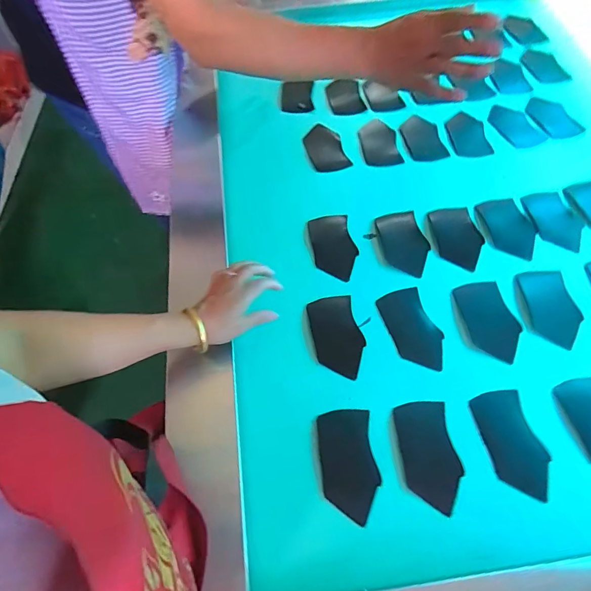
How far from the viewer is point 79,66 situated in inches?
27.91

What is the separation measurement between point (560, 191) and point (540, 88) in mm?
335

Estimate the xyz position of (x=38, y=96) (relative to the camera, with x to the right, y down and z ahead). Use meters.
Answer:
(-1.221, -0.942, 1.910)

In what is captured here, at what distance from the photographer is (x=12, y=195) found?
1.760 m

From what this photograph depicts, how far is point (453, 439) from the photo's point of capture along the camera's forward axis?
1.761 ft

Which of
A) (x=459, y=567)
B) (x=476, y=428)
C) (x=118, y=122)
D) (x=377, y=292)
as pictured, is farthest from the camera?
(x=118, y=122)

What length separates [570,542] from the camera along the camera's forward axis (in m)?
0.466

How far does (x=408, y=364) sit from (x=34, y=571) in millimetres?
501

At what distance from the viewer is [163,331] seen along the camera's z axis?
491 mm

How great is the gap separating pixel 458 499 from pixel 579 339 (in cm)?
30.7

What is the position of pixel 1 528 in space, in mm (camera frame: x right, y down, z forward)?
(-130, 103, 179)

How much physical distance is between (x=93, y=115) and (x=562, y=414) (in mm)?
957

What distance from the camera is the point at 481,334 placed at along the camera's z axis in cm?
61.6

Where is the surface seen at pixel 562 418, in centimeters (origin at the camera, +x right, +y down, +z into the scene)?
(36.6, 16.8, 55.2)

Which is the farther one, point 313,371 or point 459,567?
point 313,371

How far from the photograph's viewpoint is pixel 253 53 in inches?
22.28

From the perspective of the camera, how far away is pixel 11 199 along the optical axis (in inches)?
69.72

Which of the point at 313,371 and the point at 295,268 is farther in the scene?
the point at 295,268

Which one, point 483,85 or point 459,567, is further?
point 483,85

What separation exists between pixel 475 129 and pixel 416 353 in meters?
0.538

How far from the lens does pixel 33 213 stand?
175.6 cm

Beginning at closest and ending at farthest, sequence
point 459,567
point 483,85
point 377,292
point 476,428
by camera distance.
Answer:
point 459,567, point 476,428, point 377,292, point 483,85

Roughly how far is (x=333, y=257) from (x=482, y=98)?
55.9 cm
